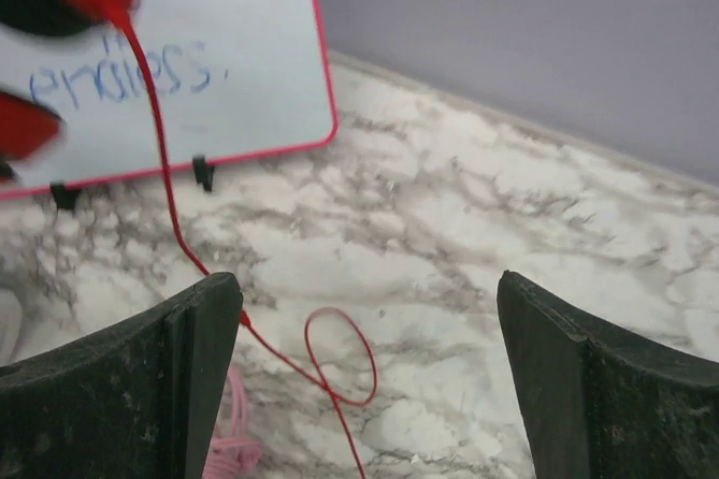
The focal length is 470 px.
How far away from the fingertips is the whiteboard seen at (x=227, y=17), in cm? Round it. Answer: Measured from the fingertips, the whiteboard seen at (x=227, y=17) is 42 centimetres away.
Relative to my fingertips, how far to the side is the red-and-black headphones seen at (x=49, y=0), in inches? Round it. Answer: The arm's lateral step to align the jaws with the red-and-black headphones seen at (x=49, y=0) is 4 inches left.
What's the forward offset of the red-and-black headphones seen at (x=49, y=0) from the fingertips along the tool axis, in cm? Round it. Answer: Along where the gripper points, the separation between its tips and the red-and-black headphones seen at (x=49, y=0) is 7 centimetres.
